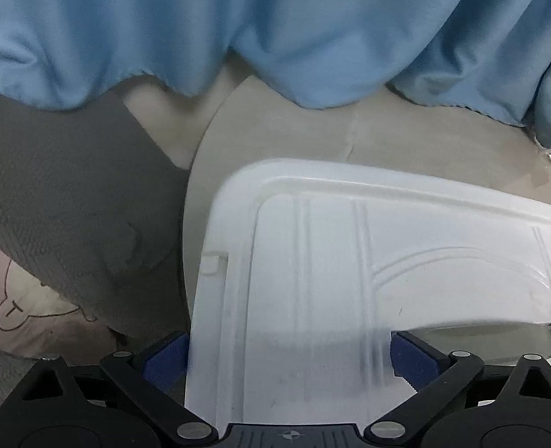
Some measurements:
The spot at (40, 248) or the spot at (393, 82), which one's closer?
the spot at (40, 248)
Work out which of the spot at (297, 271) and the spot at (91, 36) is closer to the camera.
the spot at (297, 271)
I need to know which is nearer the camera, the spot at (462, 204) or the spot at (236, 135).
the spot at (462, 204)
